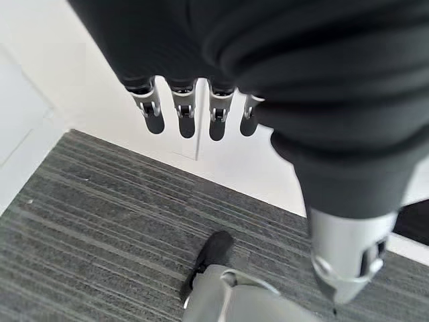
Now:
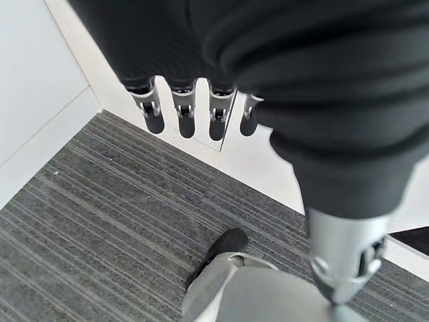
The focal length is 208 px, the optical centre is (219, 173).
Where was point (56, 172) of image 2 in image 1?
[30, 201]
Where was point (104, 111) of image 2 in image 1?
[72, 130]
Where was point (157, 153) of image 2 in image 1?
[134, 167]
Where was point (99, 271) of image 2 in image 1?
[91, 295]
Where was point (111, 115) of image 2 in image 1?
[80, 134]
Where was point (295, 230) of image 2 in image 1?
[277, 224]
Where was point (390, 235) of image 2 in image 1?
hidden
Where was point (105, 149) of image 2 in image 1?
[79, 170]
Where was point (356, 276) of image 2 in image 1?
on the gripper
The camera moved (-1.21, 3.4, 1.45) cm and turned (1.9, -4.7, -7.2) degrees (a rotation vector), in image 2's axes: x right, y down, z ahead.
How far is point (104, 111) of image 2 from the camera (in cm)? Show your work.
In image 1: (72, 130)
Lens distortion: small
Without the rotation = (72, 130) rotated by (-1.9, 4.7, 7.2) degrees = (103, 123)
Disparity in y = 123 − 111 = 12 px
Pixels from centre = 123 − 173 = -50 px
Depth = (focal length × move down − pixels from centre × move ahead) ÷ disparity = (208 × 3.4 − (-50) × 1.45) ÷ 12 = (707.2 − (-72.5)) ÷ 12 = 779.7 ÷ 12 = 65.0 cm
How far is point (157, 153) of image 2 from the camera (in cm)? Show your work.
In image 1: (134, 167)
Lens distortion: small
Without the rotation = (134, 167) rotated by (-1.9, 4.7, 7.2) degrees = (154, 165)
Disparity in y = 165 − 153 = 12 px
Pixels from centre = 165 − 173 = -8 px
Depth = (focal length × move down − pixels from centre × move ahead) ÷ disparity = (208 × 3.4 − (-8) × 1.45) ÷ 12 = (707.2 − (-11.6)) ÷ 12 = 718.8 ÷ 12 = 59.9 cm
